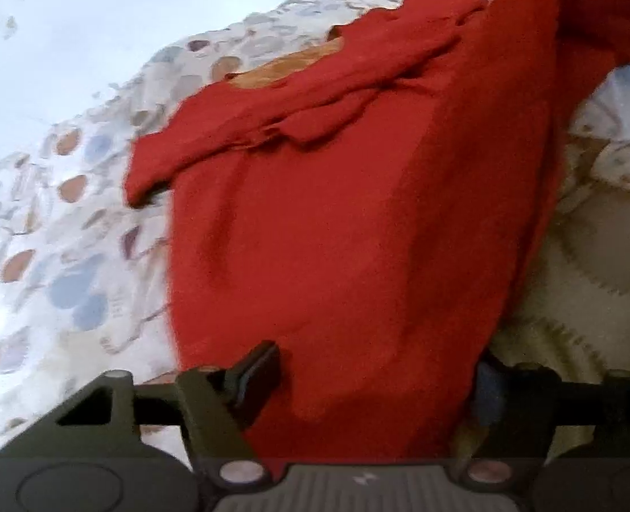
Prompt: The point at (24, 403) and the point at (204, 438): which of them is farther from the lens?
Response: the point at (24, 403)

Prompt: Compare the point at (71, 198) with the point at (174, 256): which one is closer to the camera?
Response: the point at (174, 256)

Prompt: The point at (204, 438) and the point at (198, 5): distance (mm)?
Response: roughly 1606 mm

